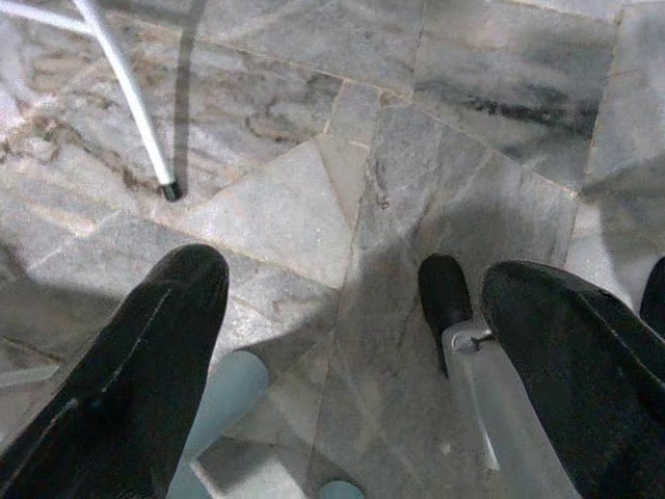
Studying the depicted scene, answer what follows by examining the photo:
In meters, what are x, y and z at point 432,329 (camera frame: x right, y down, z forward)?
(0.146, 0.119, 0.632)

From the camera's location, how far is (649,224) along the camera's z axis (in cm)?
59.5

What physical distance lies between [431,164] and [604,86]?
26.3cm

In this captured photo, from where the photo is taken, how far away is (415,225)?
0.641 m

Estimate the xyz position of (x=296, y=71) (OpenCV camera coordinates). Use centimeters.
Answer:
(-6.0, -27.9, 65.6)

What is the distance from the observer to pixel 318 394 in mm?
675

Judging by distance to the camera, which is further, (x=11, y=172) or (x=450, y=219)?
(x=11, y=172)

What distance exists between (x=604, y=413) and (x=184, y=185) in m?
0.706

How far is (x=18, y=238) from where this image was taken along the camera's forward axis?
2.479 ft

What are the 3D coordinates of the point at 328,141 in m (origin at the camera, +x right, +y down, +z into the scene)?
(-0.010, -0.167, 0.653)

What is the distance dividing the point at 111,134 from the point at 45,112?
0.448 ft

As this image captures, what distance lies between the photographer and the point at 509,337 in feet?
0.307

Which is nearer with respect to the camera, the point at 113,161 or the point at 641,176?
the point at 641,176

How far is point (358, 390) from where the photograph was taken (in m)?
0.664

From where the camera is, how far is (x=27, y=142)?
74.3cm

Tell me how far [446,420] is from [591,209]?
1.245ft

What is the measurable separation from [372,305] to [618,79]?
1.573 feet

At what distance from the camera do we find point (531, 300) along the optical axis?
0.083 meters

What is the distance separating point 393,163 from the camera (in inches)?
25.23

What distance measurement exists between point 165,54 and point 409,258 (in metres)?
0.518

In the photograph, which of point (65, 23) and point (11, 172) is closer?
point (65, 23)
